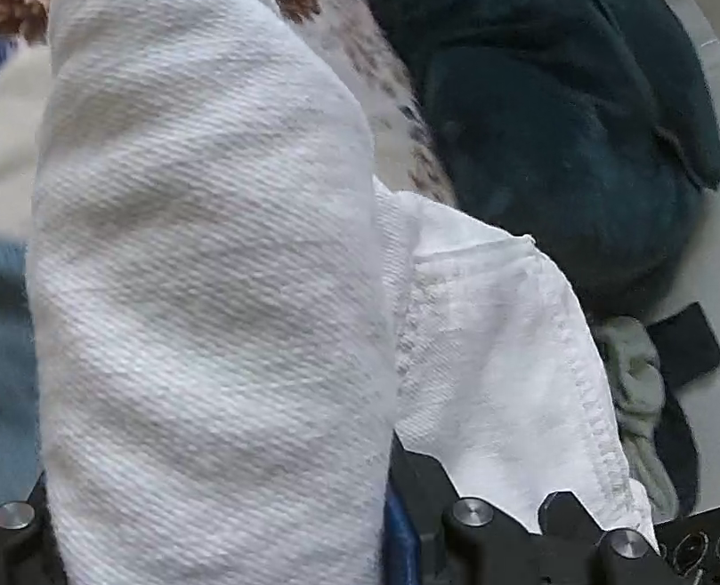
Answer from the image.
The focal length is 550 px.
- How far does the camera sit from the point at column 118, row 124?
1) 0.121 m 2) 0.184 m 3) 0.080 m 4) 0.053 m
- 3)
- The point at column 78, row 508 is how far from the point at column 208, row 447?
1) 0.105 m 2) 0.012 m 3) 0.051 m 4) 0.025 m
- 4)
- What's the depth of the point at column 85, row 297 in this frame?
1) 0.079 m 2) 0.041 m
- 1)
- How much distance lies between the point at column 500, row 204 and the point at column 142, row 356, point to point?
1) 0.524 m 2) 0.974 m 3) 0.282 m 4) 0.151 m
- 1)
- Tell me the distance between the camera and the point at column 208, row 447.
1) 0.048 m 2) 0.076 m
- 2)
